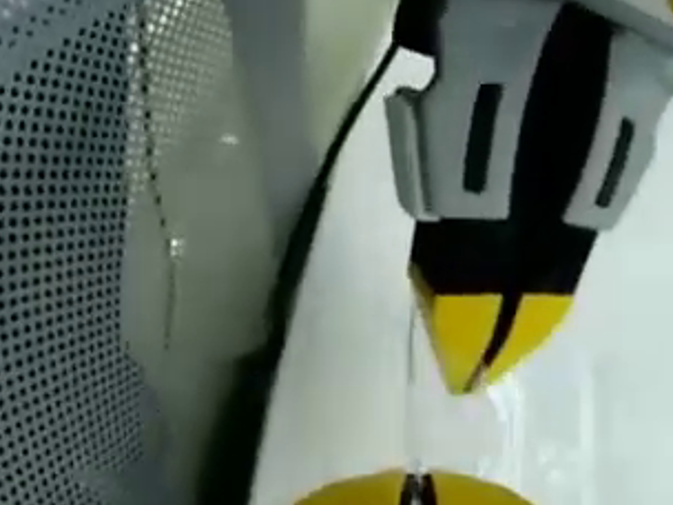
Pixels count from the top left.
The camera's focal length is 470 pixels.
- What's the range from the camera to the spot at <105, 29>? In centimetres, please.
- About 12.5 cm.
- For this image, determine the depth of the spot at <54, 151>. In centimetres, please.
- About 12.4 cm.
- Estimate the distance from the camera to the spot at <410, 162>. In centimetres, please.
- About 10.8 cm.
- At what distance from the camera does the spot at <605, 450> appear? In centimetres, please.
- About 23.1 cm.
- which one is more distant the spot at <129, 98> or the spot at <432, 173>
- The spot at <129, 98>.
